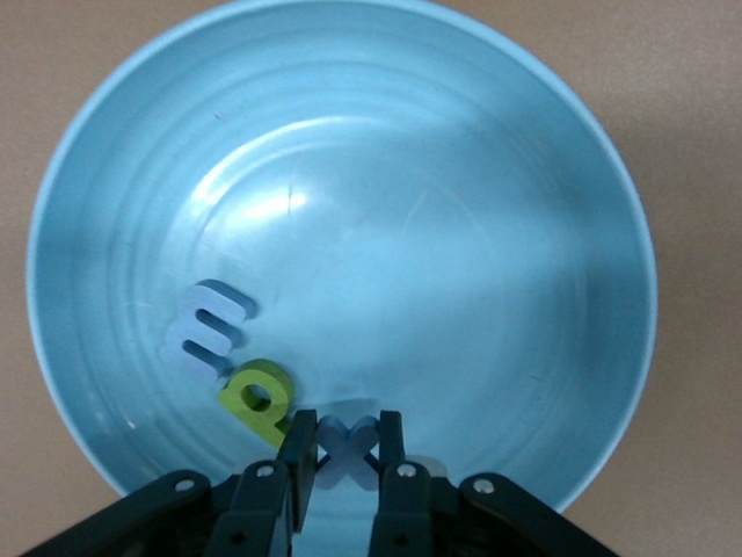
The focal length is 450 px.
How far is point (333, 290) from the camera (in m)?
0.16
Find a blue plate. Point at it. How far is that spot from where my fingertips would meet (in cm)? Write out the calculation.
Where the fingertips would meet: pixel (346, 453), depth ~ 16.4 cm
Blue plate: pixel (464, 232), depth ~ 15.4 cm
Forward = object depth - fingertip depth = 15.4 - 16.4 = -1.0 cm
Right of the fingertips ~ 4.1 cm
Down from the fingertips ~ -8.0 cm
Distance = sqrt(forward**2 + right**2 + down**2) = sqrt((-1.0)**2 + 4.1**2 + (-8.0)**2) = 9.0 cm
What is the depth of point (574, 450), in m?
0.15
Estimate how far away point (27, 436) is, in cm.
19.0
